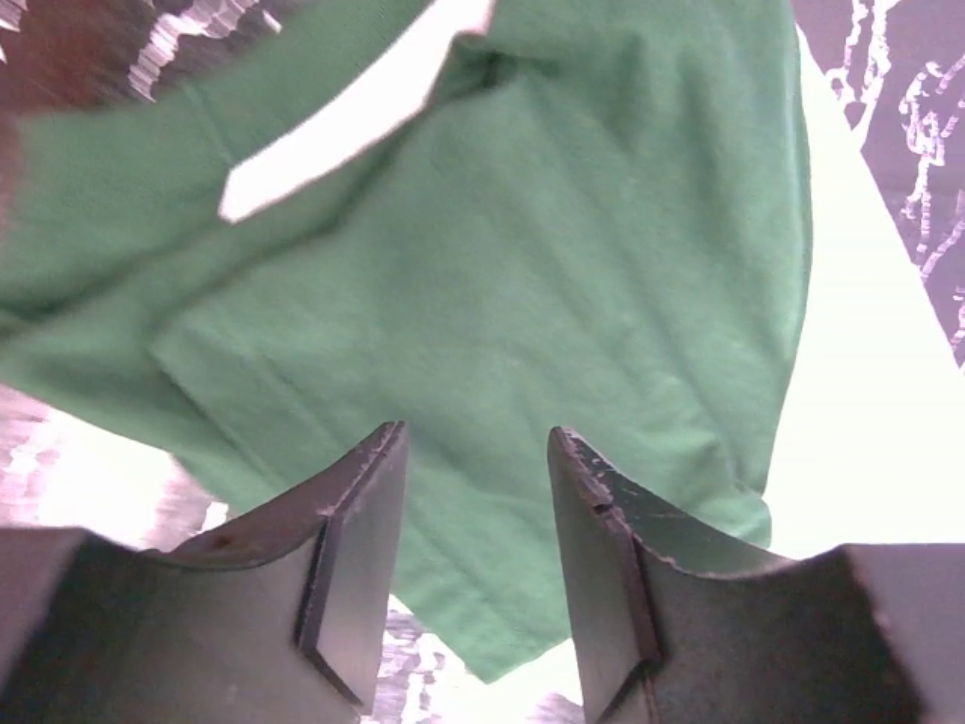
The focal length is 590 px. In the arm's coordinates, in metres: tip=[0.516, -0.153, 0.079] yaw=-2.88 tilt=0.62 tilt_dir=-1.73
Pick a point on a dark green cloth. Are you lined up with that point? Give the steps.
Dark green cloth: pixel (575, 248)
Where the gripper would land if lowered vertically: (429, 369)
Gap right in the picture ≈ 0.048 m
Gap up in the picture ≈ 0.042 m
Picture right, in the arm's axes = (cos(yaw), sin(yaw)) = (cos(-2.88), sin(-2.88)) = (-0.966, -0.259)
Picture up, in the arm's axes = (-sin(yaw), cos(yaw)) = (0.259, -0.966)
Move = gap right × picture right + gap up × picture up = 0.048 × (-0.966, -0.259) + 0.042 × (0.259, -0.966) = (-0.035, -0.053) m
Goal = tip + move = (0.516, -0.153) + (-0.035, -0.053) = (0.481, -0.206) m
Length of the move = √((-0.035)² + (-0.053)²) = 0.064 m
Lined up (within 0.02 m)? 0.064 ≥ 0.02, so no
